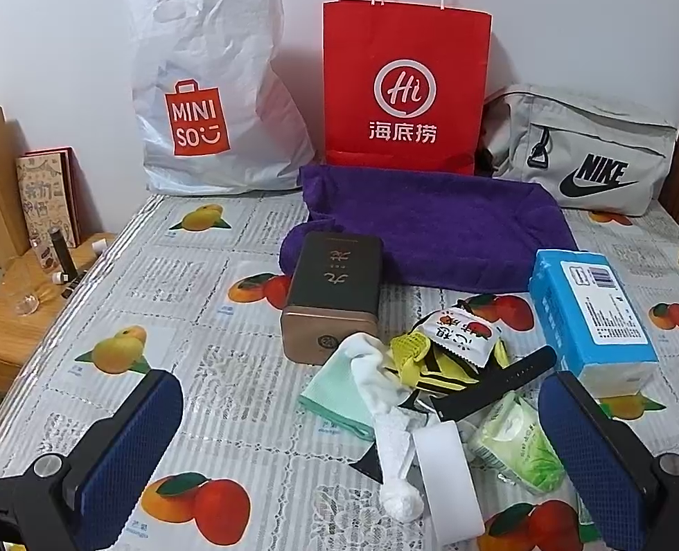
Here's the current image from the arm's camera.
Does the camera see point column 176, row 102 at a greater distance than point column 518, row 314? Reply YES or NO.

YES

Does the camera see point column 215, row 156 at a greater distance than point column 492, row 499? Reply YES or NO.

YES

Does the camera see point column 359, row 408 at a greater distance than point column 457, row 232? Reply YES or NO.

NO

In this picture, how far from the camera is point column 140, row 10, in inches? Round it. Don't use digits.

seventeen inches

